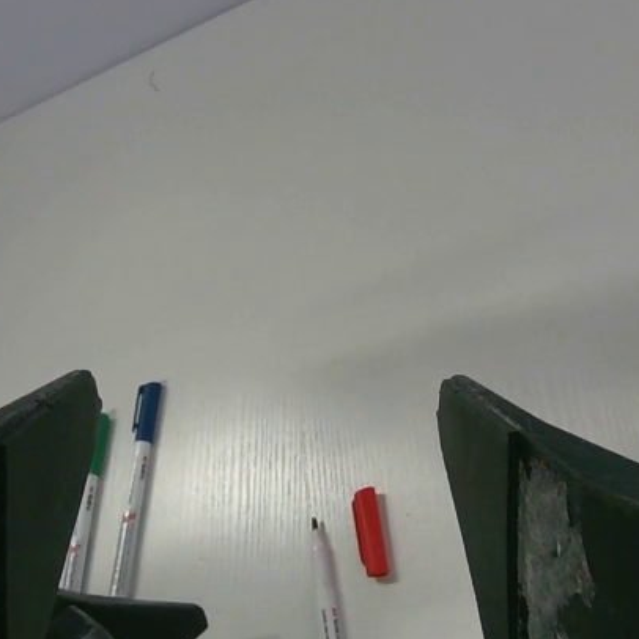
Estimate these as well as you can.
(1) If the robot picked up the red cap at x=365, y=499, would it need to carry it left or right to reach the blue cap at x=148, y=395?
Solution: left
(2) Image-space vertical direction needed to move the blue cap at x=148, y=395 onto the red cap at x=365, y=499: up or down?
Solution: down
